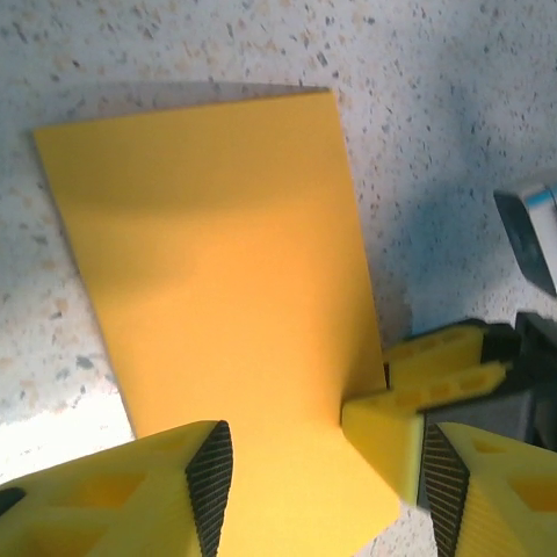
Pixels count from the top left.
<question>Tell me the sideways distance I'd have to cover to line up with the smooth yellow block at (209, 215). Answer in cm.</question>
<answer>3.7 left</answer>
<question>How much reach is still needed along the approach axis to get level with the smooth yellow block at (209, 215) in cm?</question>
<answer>6.3</answer>
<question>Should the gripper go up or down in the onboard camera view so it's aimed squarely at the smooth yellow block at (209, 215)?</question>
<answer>up</answer>
